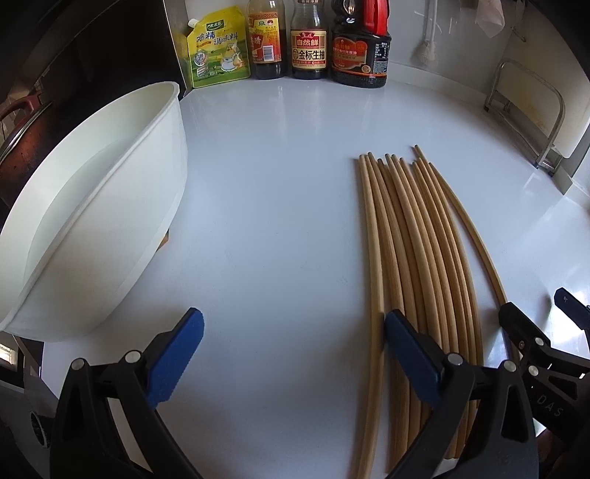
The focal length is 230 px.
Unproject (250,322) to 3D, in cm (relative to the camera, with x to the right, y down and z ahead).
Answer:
(-2.5, 4.2, 12.0)

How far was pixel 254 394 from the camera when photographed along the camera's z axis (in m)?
0.099

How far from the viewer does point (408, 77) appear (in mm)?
322

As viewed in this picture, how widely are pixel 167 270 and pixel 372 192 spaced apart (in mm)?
162

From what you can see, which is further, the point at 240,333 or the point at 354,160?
the point at 354,160

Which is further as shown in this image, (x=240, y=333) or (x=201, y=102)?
(x=201, y=102)

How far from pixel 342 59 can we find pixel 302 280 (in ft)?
1.172

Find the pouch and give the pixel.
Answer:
[216, 55]

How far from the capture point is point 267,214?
0.522 ft

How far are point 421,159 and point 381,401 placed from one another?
0.205 meters

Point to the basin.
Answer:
(92,221)

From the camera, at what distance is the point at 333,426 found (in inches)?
3.47

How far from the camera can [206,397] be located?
9.8cm

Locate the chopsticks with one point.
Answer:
(417, 251)

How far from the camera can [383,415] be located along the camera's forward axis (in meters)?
0.089

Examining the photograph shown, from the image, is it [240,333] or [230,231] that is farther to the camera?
[230,231]

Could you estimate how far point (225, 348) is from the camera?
113 millimetres

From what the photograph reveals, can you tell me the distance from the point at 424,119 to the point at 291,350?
0.323m

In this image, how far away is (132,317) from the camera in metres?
0.121

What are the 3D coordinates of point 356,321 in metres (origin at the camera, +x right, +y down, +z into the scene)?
(0.034, 0.041, 0.118)
